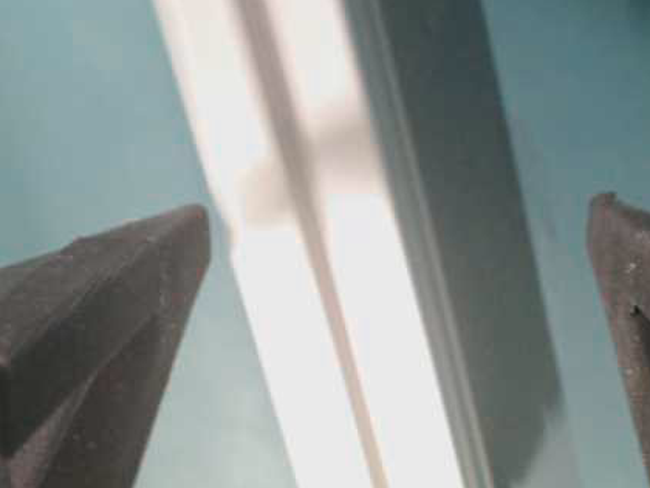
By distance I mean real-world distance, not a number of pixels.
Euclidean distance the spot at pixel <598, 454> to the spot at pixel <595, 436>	0.2 inches
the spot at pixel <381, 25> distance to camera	8.4 inches
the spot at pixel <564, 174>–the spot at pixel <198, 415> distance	4.2 inches
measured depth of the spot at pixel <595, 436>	9.4 inches
